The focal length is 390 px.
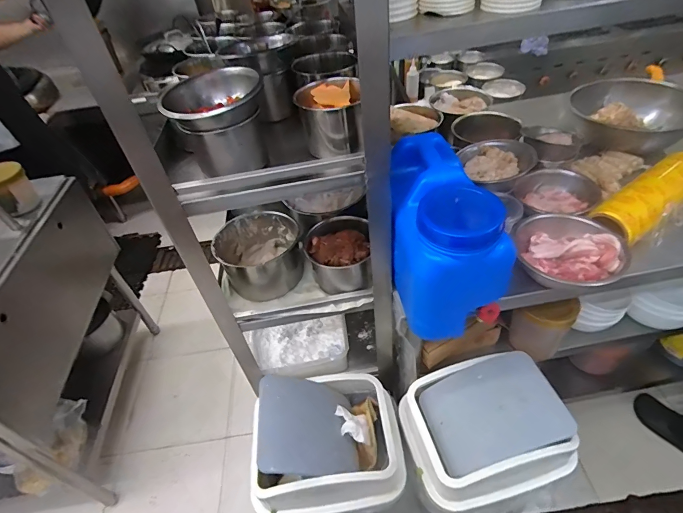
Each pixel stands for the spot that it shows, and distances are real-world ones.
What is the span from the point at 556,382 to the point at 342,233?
1.099 meters

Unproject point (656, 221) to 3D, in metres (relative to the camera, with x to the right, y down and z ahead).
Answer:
(0.614, -0.067, 0.752)

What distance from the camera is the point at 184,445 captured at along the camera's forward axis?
4.832 feet

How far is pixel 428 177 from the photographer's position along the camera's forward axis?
1.981 ft

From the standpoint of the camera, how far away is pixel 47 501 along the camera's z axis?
1340 mm

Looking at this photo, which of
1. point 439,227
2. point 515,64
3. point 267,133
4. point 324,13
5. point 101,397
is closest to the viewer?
point 439,227

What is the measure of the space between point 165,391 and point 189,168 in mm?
1316

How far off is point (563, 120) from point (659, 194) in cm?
42.4

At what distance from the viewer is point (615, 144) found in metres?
0.980

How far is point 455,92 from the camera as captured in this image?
122.7 centimetres

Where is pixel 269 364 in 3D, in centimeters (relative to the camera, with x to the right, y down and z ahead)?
(-19.0, 28.6, 102.1)

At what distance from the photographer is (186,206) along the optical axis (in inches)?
22.84

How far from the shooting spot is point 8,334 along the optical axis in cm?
95.5

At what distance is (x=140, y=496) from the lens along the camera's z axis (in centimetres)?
133.1

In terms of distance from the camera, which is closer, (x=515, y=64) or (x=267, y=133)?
(x=267, y=133)

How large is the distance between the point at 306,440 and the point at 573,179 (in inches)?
32.73

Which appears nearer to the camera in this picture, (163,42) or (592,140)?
(592,140)

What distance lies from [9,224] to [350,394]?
1.051m

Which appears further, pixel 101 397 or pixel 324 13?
pixel 101 397

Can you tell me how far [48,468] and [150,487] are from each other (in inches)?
14.26

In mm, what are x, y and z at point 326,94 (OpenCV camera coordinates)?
(-24, -254, 607)

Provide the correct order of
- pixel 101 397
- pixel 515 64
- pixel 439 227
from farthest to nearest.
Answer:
pixel 515 64 → pixel 101 397 → pixel 439 227

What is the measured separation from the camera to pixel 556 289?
2.415ft
